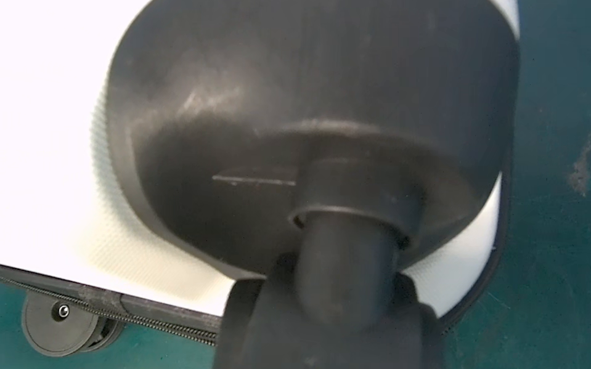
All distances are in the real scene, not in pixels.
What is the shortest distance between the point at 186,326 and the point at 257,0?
0.360ft

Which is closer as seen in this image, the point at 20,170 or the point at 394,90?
the point at 394,90

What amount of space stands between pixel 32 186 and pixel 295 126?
0.265ft

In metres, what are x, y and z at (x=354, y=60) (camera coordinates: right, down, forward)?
(0.009, -0.017, 0.062)

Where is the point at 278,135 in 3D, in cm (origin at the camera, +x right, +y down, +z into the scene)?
(-0.2, -0.7, 6.3)

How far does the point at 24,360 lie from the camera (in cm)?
33.0

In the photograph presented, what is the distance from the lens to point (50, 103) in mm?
102

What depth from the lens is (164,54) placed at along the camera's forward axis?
0.074 meters

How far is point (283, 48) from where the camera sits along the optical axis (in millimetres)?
65

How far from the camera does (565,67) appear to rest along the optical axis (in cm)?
29.3

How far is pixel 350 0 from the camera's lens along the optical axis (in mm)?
65

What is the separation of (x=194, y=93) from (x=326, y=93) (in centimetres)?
2.2

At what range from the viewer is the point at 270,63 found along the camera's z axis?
65 millimetres

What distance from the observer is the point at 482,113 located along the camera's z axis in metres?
0.062

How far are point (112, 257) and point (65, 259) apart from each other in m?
0.014

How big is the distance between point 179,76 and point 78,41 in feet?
0.147

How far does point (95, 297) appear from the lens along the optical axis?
0.489ft

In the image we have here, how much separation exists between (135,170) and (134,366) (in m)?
0.278

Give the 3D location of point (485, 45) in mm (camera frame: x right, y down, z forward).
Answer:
(29, -20, 64)
